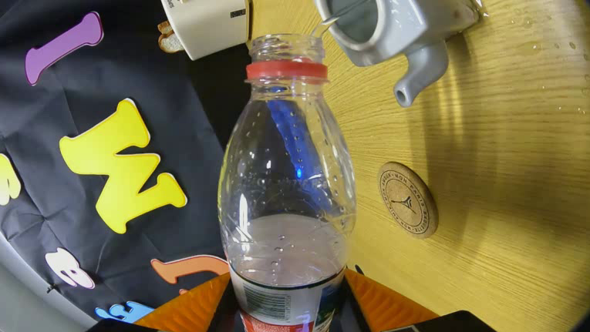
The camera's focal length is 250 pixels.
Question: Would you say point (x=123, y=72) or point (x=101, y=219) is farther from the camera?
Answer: point (x=101, y=219)

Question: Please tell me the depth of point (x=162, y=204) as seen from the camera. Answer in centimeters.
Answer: 57.2

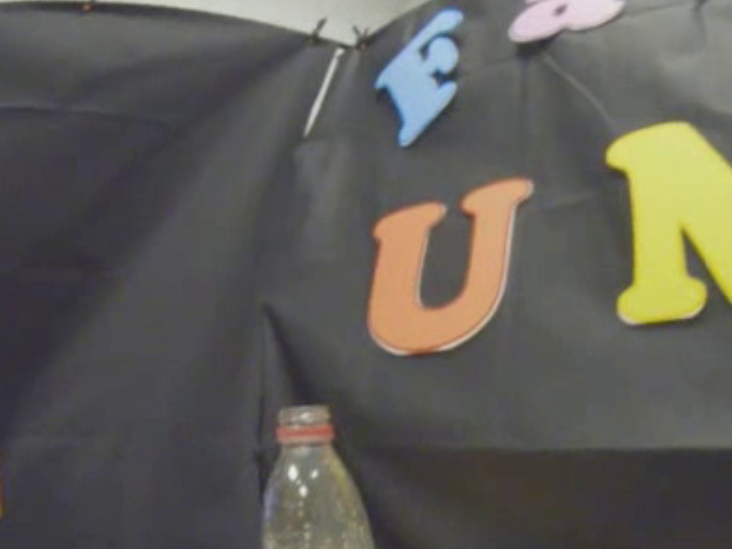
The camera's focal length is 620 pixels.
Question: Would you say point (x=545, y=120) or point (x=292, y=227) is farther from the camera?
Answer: point (x=292, y=227)

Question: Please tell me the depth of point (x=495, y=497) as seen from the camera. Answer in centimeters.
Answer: 74.0

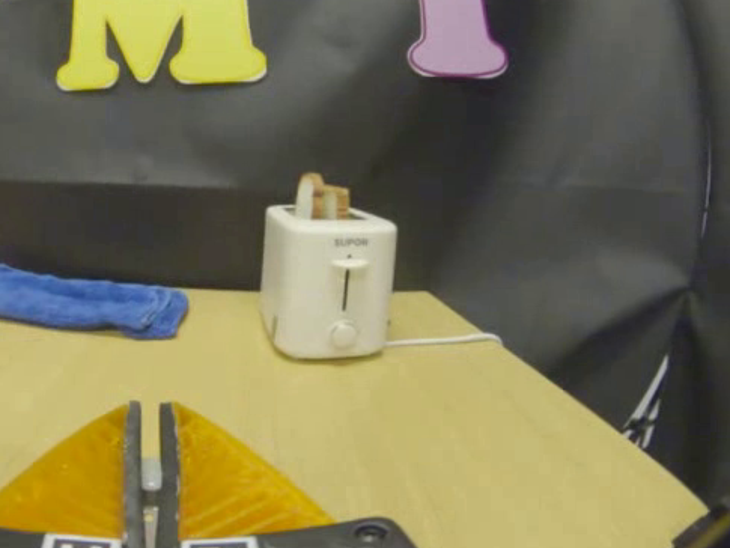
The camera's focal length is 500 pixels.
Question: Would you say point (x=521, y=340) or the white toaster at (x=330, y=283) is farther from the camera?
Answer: point (x=521, y=340)

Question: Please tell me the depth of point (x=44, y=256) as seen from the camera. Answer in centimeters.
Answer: 66.5

